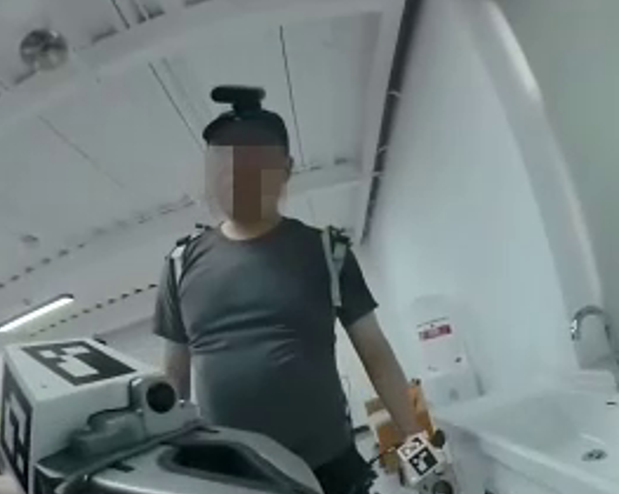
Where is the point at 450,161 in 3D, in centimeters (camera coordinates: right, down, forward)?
(71.7, -48.6, 185.1)

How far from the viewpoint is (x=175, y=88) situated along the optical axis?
233.2 centimetres

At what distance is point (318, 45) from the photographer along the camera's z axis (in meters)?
2.259

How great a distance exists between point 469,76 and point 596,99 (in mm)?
618

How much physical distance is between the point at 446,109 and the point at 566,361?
4.508 feet

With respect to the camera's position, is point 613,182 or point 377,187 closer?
point 613,182

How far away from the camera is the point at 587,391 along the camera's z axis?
75.3 centimetres

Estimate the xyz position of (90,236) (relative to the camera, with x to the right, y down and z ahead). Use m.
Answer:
(-2.215, -0.205, 3.668)

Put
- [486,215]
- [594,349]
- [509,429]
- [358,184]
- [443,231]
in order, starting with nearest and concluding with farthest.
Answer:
1. [509,429]
2. [594,349]
3. [486,215]
4. [443,231]
5. [358,184]

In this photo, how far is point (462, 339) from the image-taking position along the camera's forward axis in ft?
6.457

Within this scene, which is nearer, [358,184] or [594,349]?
[594,349]

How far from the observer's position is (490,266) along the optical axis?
5.125 ft

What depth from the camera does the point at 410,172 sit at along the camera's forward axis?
8.498ft

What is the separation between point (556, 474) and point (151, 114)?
2830mm

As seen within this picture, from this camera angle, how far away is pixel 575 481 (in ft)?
1.181

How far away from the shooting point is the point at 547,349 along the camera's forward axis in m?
1.132

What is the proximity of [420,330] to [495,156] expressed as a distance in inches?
44.51

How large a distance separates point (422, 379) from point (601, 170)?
1521mm

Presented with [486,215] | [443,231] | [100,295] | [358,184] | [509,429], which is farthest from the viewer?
[100,295]

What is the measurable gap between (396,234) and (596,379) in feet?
8.652

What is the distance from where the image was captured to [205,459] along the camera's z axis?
16.9cm

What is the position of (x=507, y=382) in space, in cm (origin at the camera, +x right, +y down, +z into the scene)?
(97.4, 64.2, 149.5)

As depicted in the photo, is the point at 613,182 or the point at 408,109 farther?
the point at 408,109
